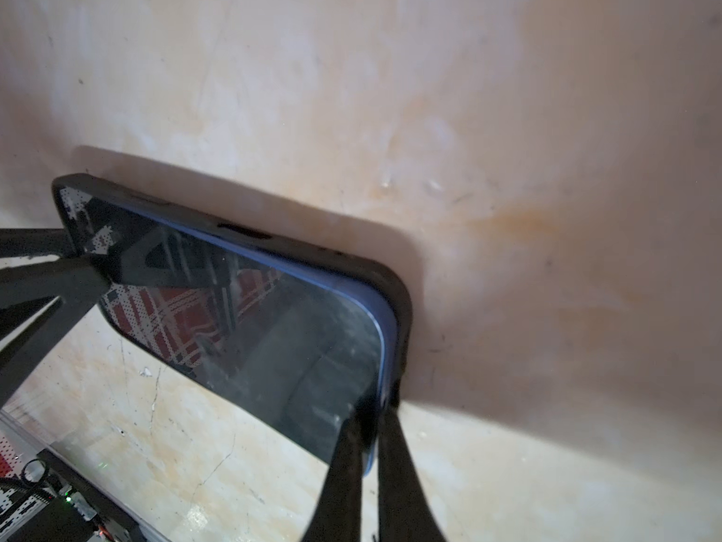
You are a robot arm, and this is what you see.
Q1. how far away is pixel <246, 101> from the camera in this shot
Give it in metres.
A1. 0.075 metres.

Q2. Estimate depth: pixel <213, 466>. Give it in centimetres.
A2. 20.0 centimetres.

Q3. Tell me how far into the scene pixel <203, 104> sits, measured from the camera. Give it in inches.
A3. 3.2 inches.

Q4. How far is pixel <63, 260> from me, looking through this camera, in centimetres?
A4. 12.4 centimetres.

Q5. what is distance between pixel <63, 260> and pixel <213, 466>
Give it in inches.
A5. 5.5 inches.

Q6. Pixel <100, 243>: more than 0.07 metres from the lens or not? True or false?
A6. True.

